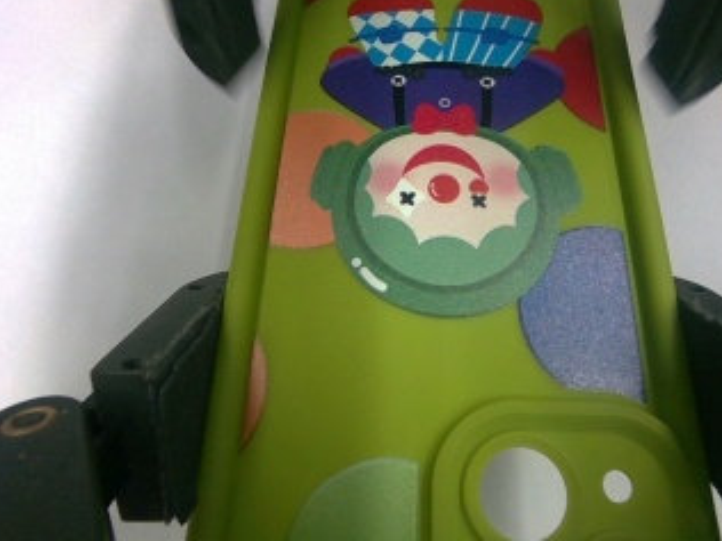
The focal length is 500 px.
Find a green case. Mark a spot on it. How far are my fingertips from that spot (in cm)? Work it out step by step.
Where the fingertips would meet: at (435, 300), depth ~ 11.4 cm
Green case: at (451, 368), depth ~ 7.1 cm
Ahead = object depth - fingertip depth = 7.1 - 11.4 = -4.3 cm
Right of the fingertips ~ -0.1 cm
Down from the fingertips ~ 0.7 cm
Straight-line distance = sqrt(ahead**2 + right**2 + down**2) = sqrt((-4.3)**2 + (-0.1)**2 + 0.7**2) = 4.4 cm
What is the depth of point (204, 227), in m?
0.15
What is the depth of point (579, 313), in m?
0.07
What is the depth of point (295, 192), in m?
0.08
